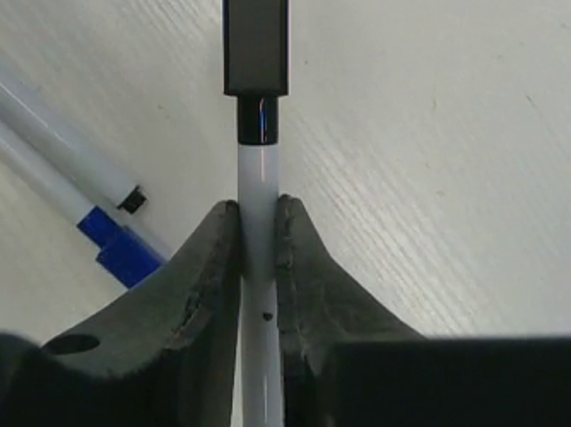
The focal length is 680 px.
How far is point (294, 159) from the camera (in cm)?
21.5
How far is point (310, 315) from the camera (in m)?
0.083
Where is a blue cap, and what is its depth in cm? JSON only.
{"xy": [127, 255], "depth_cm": 19.9}
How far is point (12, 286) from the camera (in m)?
0.204
